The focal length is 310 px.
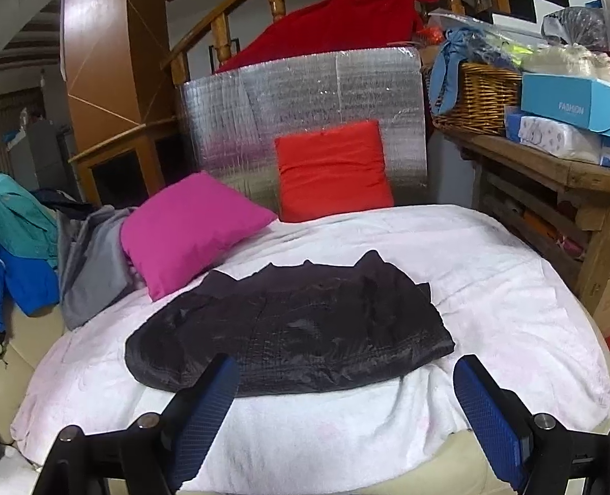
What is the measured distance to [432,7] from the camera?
3.217ft

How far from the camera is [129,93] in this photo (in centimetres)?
93.9

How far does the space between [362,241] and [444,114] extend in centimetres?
43.4

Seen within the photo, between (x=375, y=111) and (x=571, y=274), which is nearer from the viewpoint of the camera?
(x=571, y=274)

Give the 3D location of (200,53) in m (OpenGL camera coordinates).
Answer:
(-0.487, 0.859, -1.139)

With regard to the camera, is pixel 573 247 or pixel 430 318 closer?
pixel 430 318

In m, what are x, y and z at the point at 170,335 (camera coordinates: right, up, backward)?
(-0.239, -0.148, -0.499)

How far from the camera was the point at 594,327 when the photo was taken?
1.255ft

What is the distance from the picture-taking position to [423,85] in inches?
39.54

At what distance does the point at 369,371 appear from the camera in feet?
1.243

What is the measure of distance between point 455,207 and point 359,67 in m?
0.631

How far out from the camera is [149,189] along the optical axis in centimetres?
111.4

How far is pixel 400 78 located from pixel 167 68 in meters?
0.985

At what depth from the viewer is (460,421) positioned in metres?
0.313

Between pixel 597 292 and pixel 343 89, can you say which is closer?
pixel 597 292

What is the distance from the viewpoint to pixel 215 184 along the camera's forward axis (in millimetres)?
901

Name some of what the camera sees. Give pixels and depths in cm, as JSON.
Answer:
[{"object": "white fluffy blanket", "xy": [506, 298], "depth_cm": 49.5}, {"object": "folded black quilted jacket", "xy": [287, 334], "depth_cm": 43.8}, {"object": "magenta square cushion", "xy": [191, 227], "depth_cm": 77.4}, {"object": "silver foil panel", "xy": [308, 90], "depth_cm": 109.9}, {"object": "red cushion", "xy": [333, 171], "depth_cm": 108.4}]

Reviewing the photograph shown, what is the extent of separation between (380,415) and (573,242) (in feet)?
2.706
